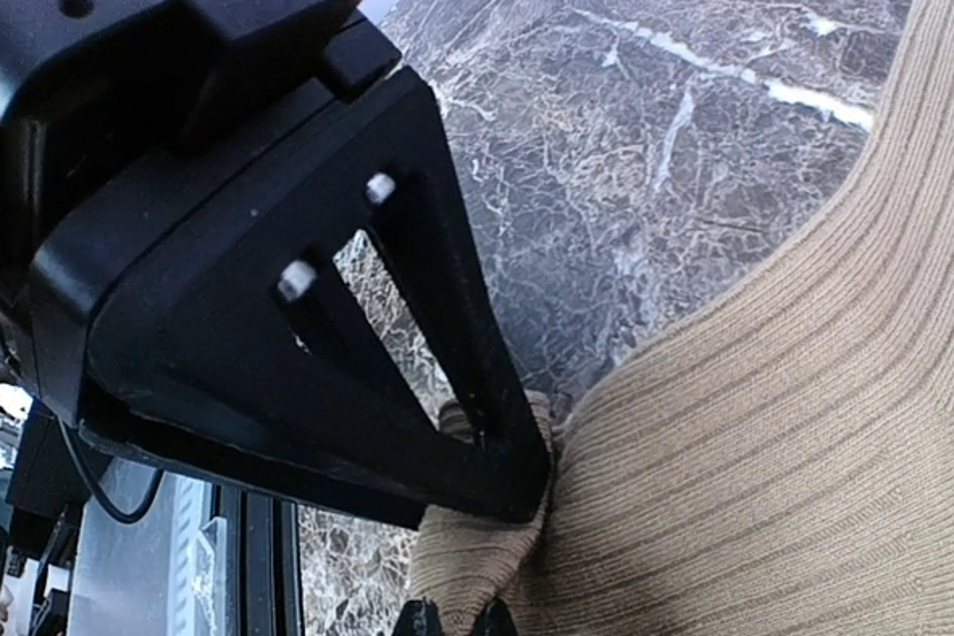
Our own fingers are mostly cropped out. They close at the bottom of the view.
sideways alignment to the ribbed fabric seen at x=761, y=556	right: 5 cm
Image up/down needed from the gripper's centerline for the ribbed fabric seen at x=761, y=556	up
